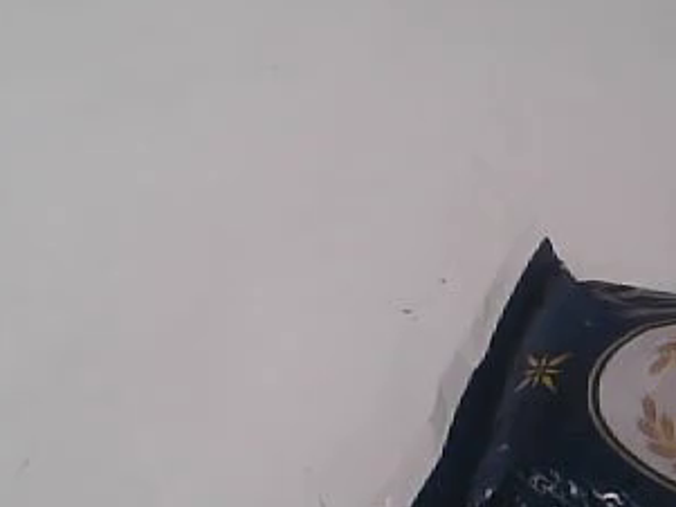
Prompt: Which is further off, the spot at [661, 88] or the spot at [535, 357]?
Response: The spot at [661, 88].

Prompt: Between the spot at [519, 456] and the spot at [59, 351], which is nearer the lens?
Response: The spot at [519, 456].

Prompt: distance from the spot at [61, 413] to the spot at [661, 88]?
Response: 22.0 cm.

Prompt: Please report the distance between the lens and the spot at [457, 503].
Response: 24.4 cm.

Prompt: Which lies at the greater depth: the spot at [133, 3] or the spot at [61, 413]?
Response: The spot at [133, 3].

